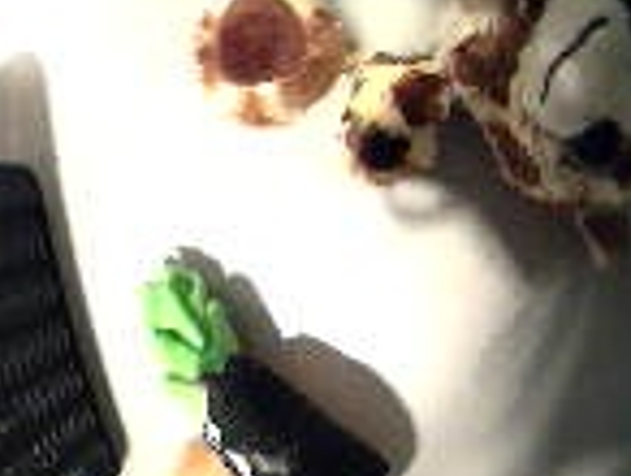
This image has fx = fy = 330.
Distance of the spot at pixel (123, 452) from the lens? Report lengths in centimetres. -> 21.5 centimetres.
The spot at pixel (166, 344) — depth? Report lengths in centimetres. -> 13.5 centimetres.
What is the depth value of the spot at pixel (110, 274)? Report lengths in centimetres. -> 17.6 centimetres.
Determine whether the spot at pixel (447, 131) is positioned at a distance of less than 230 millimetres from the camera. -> Yes.
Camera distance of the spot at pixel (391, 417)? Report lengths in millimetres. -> 147 millimetres.
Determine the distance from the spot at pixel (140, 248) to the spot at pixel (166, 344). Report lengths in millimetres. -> 61 millimetres.
